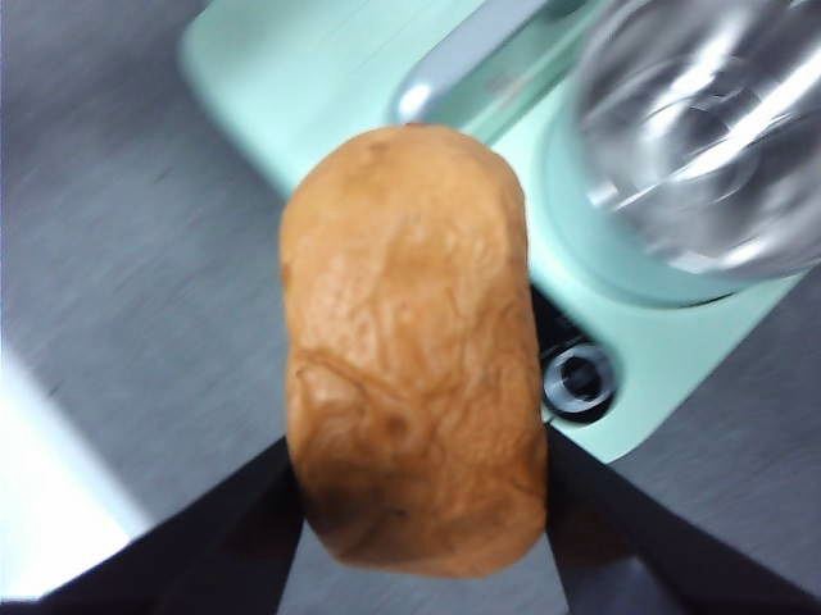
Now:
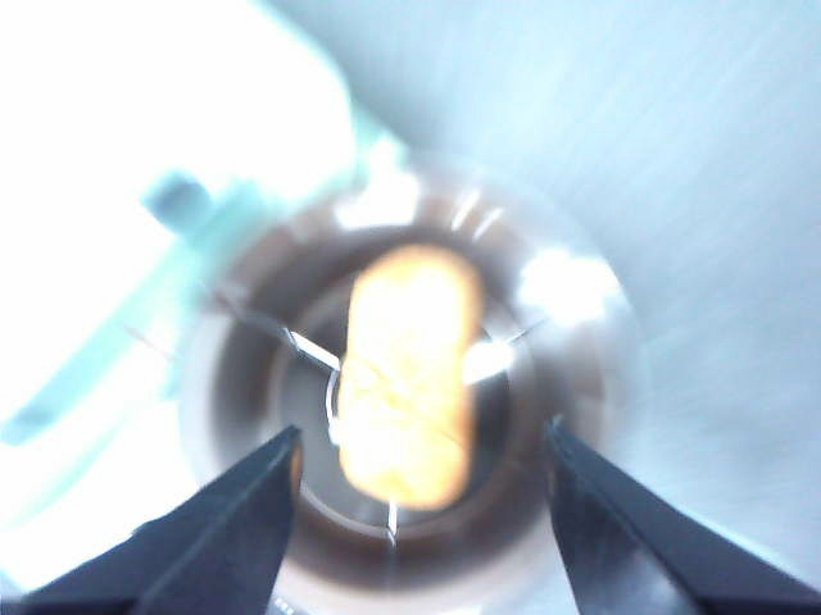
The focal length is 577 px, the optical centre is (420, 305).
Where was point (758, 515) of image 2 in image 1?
out of view
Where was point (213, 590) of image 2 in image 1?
on the gripper
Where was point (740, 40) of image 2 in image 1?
out of view
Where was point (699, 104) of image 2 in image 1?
out of view
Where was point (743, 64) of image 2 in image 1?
out of view
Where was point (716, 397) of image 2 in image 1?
out of view
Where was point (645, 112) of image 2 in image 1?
out of view
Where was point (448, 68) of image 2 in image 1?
out of view
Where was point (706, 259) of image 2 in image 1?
out of view
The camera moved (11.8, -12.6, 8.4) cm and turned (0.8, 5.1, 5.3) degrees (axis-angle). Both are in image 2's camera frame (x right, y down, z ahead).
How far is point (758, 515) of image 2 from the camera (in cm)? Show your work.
Same point in image 1: out of view, so can't triangulate
Depth ≈ 33.3 cm
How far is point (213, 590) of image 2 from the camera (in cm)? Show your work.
Same point in image 1: it moves with the camera, so can't triangulate
Depth ≈ 8.2 cm
